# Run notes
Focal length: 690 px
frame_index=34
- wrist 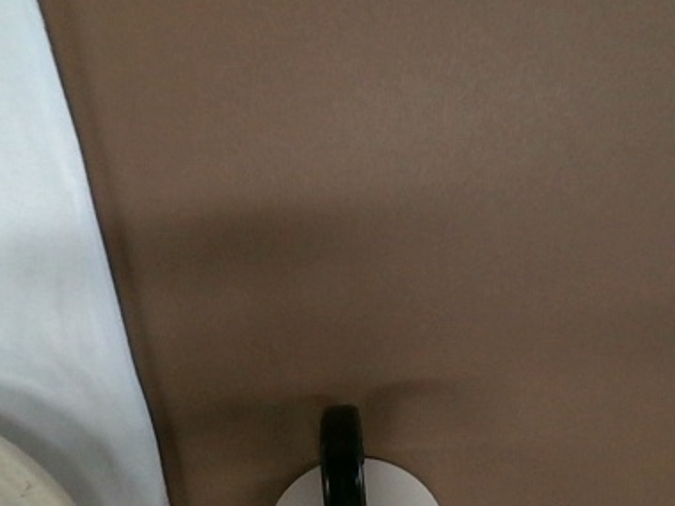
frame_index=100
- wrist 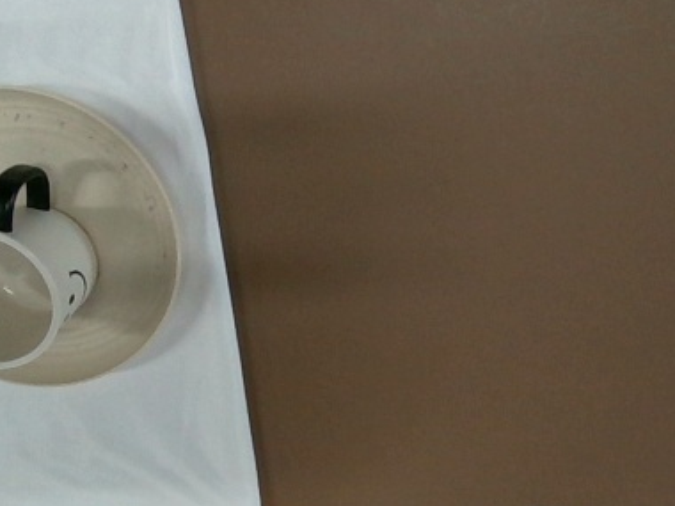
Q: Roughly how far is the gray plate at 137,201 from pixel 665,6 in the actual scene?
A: 398 mm.
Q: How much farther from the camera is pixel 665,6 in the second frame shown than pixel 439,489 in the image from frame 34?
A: 142 mm.
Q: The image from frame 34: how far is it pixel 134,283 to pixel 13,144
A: 79 mm.
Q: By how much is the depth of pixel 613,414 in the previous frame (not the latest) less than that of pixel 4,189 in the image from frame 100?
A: 122 mm.
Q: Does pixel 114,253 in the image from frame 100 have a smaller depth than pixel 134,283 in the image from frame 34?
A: No.
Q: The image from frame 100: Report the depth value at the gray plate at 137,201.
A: 510 mm.
